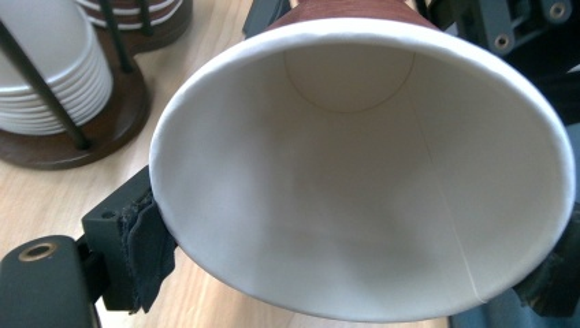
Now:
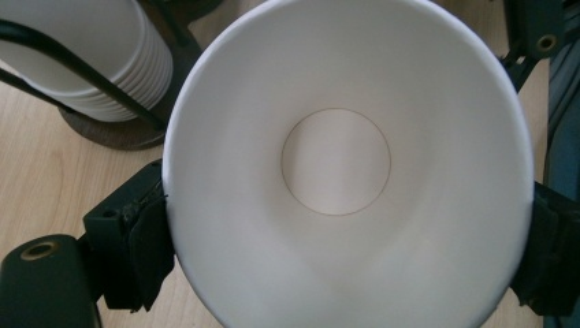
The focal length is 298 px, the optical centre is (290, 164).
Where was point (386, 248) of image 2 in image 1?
[327, 258]
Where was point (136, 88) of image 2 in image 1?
[69, 97]
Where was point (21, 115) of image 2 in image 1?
out of view
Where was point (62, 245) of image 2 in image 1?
on the gripper
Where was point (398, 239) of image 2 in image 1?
[339, 249]
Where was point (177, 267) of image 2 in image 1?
hidden
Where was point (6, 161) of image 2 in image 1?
out of view
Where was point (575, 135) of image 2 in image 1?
hidden
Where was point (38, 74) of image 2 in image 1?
out of view
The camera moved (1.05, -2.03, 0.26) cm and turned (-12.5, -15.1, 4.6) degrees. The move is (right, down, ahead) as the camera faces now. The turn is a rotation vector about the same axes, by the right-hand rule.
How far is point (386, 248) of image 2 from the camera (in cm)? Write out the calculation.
In image 1: (327, 258)
Lens distortion: small
Without the rotation = (327, 258) rotated by (12.5, 15.1, -4.6) degrees = (413, 187)
Disparity in y = 187 - 248 = -61 px
Pixels from centre = 187 - 164 = 23 px
Depth = (focal length * move down - pixels from centre * move ahead) / disparity = (298 * (-2.03) - 23 * 0.26) / (-61) = (-604.94 - 5.98) / (-61) = -610.92 / (-61) = 10.0 cm
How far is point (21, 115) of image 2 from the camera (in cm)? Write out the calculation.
In image 1: out of view, so can't triangulate
Estimated depth: about 21.8 cm
